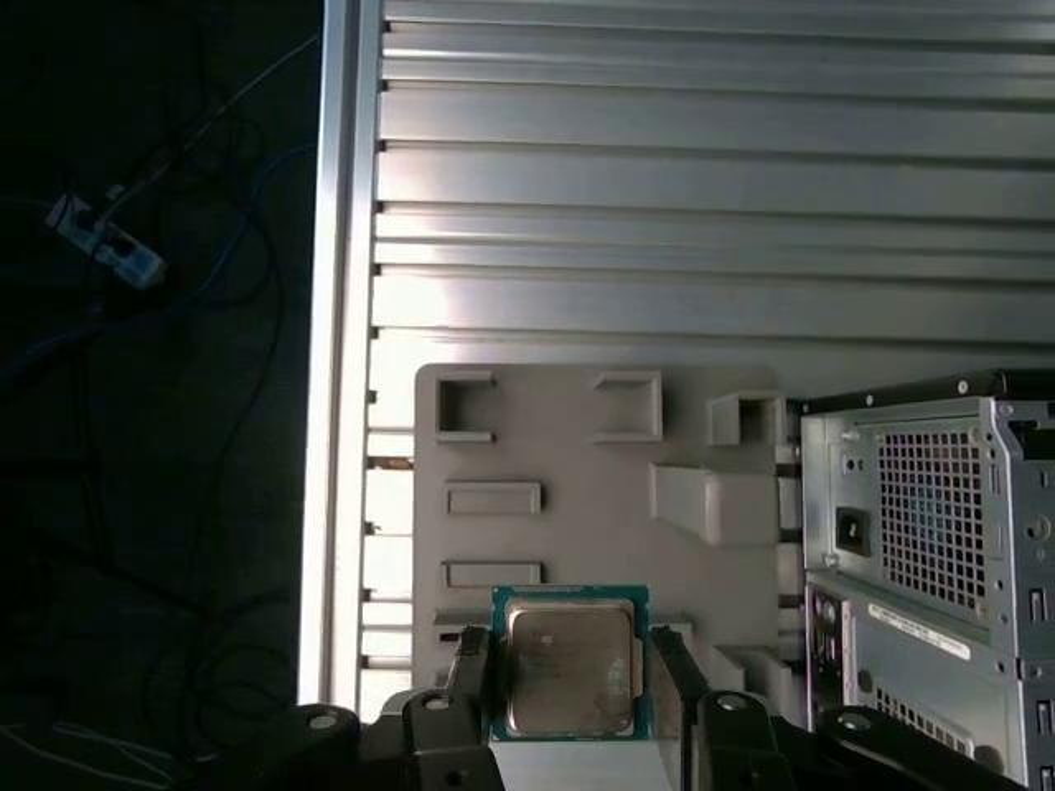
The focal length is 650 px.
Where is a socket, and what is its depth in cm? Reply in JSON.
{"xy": [134, 262], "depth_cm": 122.4}
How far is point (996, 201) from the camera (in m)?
0.414
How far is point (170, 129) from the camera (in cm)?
126.1
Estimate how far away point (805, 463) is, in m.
0.392
